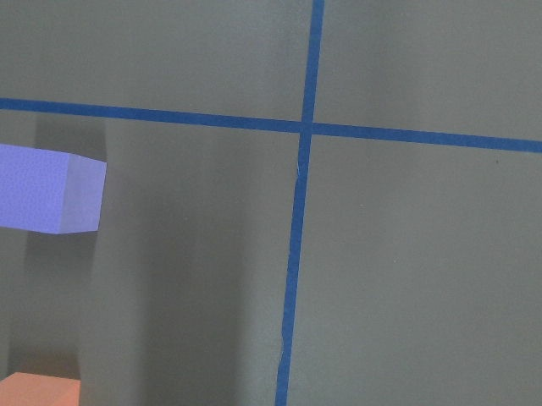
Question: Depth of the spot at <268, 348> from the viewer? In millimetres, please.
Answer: 339

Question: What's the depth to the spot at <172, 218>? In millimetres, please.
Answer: 343

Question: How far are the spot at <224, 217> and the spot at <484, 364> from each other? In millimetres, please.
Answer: 256

